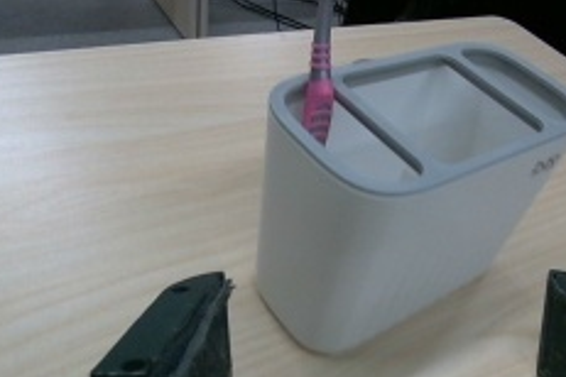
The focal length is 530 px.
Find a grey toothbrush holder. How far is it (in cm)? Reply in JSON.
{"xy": [403, 206], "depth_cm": 19.0}
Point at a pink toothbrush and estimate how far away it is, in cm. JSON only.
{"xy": [319, 79], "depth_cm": 21.1}
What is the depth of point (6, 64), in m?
0.366
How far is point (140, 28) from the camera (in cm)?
169.4
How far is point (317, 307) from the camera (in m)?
0.240
